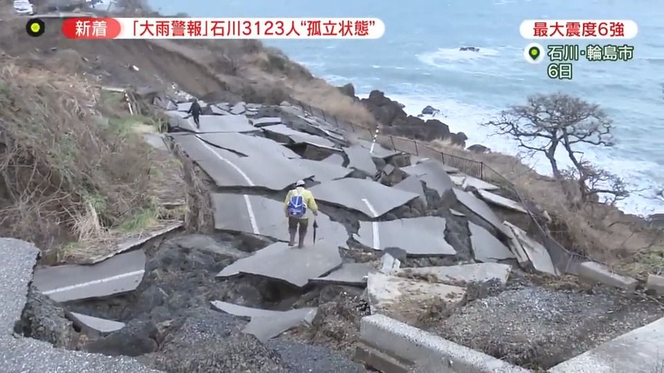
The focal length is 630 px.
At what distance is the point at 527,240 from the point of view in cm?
1157

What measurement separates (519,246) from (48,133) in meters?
7.78

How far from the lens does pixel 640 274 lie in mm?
5219

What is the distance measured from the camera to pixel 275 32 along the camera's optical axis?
33.8 ft

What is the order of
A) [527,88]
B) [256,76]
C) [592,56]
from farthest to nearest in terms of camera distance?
1. [527,88]
2. [256,76]
3. [592,56]

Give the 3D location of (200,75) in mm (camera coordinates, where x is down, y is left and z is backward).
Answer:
(-5124, 6050, -29250)

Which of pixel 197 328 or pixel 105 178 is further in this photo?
pixel 105 178

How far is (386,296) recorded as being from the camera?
170 inches

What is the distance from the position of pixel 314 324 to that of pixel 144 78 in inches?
874

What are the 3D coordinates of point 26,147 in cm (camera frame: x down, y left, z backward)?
(-45, 351, -729)

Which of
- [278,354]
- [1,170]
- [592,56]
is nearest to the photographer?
[278,354]

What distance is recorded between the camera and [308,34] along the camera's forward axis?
32.6 feet

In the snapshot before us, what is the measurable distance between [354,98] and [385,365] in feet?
96.6

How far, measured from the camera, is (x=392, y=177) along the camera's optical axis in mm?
12828

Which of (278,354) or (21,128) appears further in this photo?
(21,128)

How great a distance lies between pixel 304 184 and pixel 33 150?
14.4 feet

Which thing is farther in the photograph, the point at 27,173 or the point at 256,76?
the point at 256,76

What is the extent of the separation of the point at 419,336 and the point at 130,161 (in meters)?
6.37

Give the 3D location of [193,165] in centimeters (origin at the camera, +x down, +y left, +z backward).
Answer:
(-37, 241, -1102)

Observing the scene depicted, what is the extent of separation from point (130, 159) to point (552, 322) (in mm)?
6516

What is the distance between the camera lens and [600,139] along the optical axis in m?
26.1

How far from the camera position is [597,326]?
3484 millimetres

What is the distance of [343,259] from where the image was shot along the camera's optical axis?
7531 millimetres
